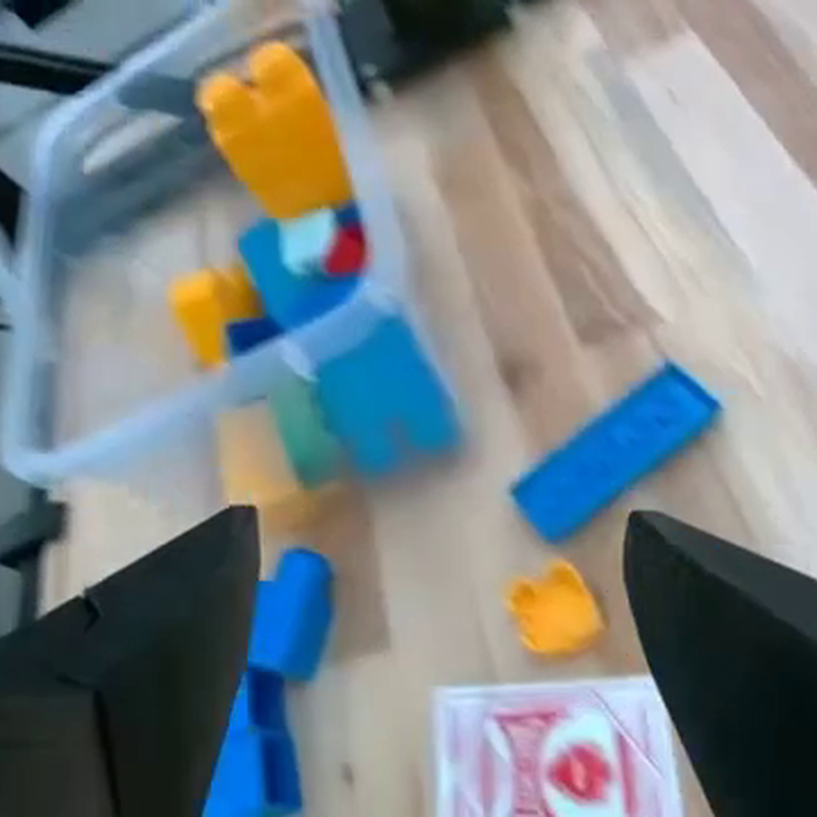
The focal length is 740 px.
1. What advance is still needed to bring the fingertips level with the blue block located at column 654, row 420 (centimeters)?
21.2 cm
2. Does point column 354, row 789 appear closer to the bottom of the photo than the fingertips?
yes
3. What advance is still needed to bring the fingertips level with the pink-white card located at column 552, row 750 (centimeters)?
12.3 cm
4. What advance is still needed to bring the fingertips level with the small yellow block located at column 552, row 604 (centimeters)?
17.0 cm
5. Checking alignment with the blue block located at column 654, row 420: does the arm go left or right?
right
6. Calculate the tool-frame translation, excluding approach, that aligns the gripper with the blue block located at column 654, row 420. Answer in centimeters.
right by 11.5 cm; down by 6.4 cm
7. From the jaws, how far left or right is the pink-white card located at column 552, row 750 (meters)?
right by 0.058 m
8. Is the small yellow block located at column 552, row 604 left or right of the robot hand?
right
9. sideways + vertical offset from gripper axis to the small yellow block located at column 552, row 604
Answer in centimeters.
right by 6.5 cm; down by 13.2 cm
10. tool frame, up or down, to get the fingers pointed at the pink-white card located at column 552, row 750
down
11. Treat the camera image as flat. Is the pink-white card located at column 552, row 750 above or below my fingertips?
below
